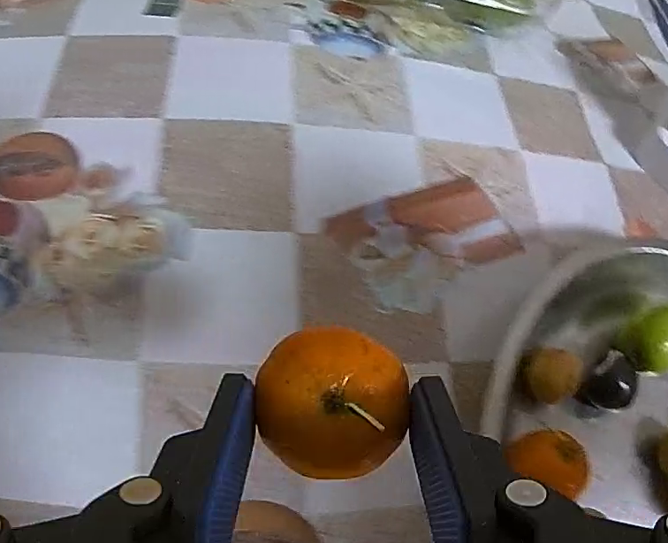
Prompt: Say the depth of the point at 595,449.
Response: 22.9 cm.

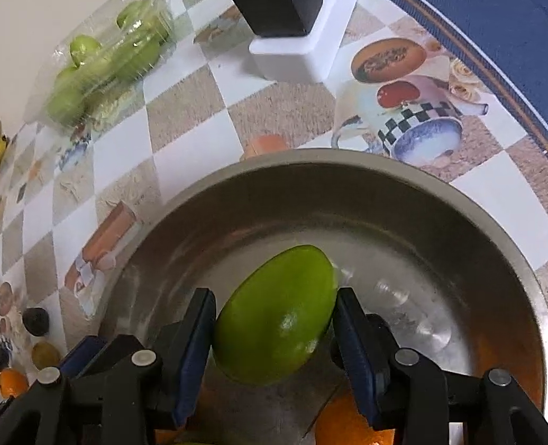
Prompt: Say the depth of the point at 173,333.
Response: 9.3 cm.

